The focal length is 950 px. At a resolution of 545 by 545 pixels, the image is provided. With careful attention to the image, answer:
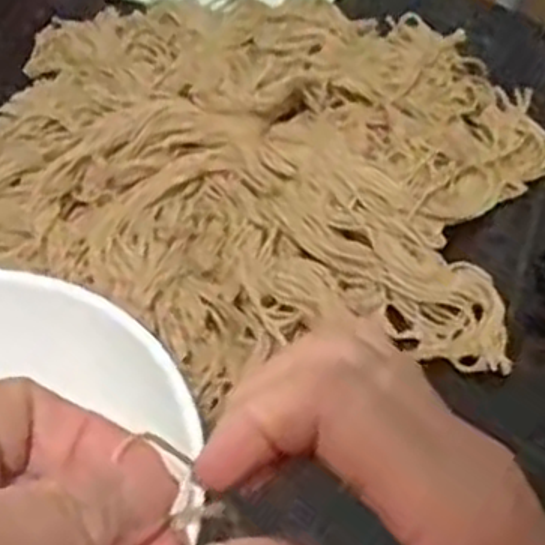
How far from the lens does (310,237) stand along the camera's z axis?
1.551 feet

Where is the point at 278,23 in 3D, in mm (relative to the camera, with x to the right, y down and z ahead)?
(4, -154, 591)

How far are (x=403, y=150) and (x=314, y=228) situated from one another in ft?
0.27

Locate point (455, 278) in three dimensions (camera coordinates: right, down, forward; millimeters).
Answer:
(89, 3, 464)

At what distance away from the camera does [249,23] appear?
1.993 feet

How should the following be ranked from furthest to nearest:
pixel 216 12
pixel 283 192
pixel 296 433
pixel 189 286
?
pixel 216 12
pixel 283 192
pixel 189 286
pixel 296 433

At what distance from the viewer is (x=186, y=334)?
0.43 metres

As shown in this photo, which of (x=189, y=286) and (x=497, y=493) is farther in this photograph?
(x=189, y=286)

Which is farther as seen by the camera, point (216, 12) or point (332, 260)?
point (216, 12)

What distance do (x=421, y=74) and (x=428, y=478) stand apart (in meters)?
0.37

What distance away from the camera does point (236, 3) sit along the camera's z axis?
635 mm

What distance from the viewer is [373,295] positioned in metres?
0.47

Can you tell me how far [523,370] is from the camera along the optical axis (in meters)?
0.46

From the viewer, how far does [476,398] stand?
0.46 meters

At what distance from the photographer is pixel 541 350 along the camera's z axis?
45.9 centimetres

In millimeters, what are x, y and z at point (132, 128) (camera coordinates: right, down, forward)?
(-74, -76, 505)

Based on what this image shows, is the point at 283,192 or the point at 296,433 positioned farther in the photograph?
the point at 283,192

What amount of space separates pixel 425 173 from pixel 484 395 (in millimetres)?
125

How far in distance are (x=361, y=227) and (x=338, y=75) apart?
11.2cm

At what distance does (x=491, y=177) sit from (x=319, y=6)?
157mm

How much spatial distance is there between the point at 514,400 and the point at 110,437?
0.909 feet

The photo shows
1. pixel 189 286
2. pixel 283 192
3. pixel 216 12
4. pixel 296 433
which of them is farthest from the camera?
pixel 216 12

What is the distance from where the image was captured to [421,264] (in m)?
0.47
